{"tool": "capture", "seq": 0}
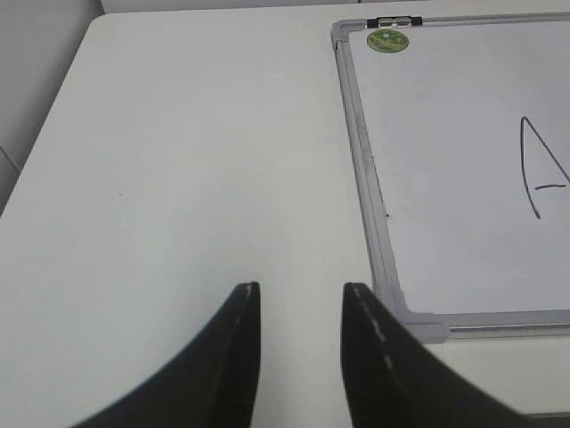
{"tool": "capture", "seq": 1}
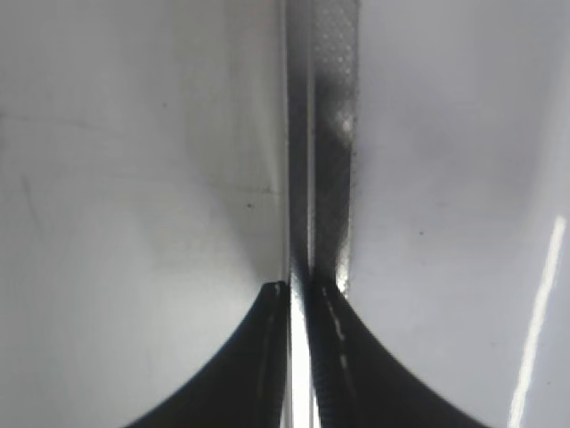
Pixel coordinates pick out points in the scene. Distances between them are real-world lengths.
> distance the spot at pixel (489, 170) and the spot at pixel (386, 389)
~0.069 m
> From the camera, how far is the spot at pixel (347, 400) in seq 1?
~0.067 m
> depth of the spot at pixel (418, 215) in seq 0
~0.414 m
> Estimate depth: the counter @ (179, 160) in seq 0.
~0.457 m
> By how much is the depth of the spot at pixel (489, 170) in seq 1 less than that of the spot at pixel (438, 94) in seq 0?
0.420 m
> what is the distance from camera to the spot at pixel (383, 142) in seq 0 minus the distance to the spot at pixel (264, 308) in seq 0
~0.125 m
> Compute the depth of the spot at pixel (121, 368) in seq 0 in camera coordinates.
~0.319 m
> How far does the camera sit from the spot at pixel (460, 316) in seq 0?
~0.351 m
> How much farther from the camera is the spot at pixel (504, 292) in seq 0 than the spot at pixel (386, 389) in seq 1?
0.295 m
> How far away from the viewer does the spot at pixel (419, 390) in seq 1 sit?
~0.069 m
